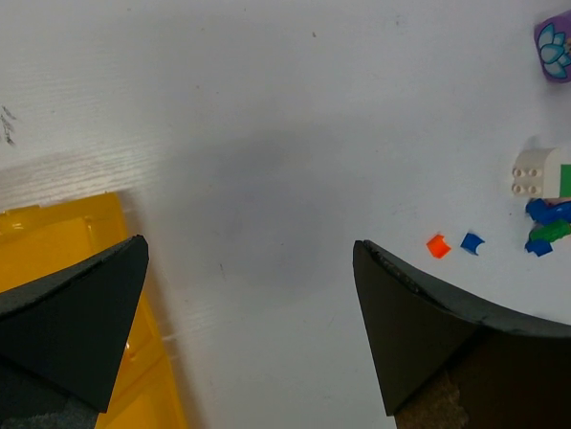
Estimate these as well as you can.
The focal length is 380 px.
Query: How far do I need to slide sideways to line up with the small purple block at (x=553, y=33)? Use a full sentence.
Result: Centering the tool tip on the small purple block at (x=553, y=33) calls for a sideways translation of 279 mm to the right.
Query: Suppose you drive the end effector forward by 620 mm. Would you still come up short of the small purple block at (x=553, y=33)? Yes or no?
Result: no
